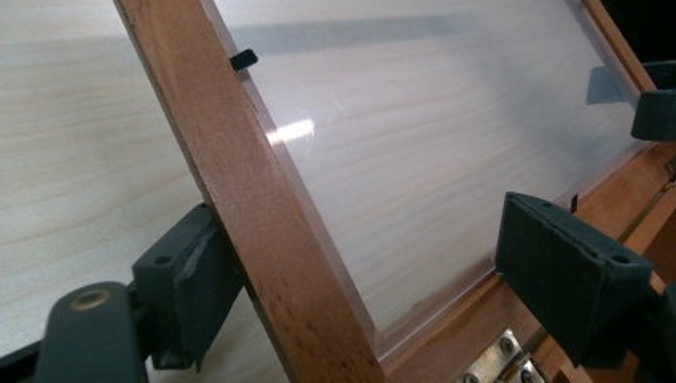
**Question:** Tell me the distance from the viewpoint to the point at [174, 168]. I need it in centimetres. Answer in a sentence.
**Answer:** The point at [174, 168] is at a depth of 13.5 cm.

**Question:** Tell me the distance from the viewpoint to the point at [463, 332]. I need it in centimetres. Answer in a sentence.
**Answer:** The point at [463, 332] is at a depth of 8.5 cm.

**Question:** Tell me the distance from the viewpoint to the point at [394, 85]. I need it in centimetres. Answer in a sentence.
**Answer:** The point at [394, 85] is at a depth of 21.3 cm.

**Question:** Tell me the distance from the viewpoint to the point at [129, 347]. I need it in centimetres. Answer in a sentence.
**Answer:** The point at [129, 347] is at a depth of 5.0 cm.

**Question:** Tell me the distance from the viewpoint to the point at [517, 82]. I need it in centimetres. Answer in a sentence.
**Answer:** The point at [517, 82] is at a depth of 27.5 cm.

